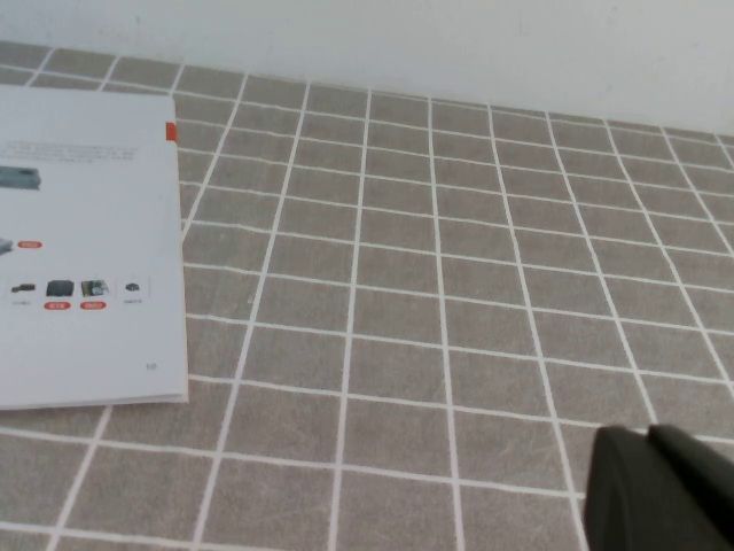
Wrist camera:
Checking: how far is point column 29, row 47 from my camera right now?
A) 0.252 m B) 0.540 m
B
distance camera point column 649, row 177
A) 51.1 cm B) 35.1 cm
A
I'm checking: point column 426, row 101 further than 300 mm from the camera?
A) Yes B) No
A
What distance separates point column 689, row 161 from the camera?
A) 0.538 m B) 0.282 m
A
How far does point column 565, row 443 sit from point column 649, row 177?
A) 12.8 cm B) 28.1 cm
B
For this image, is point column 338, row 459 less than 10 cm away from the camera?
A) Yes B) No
B
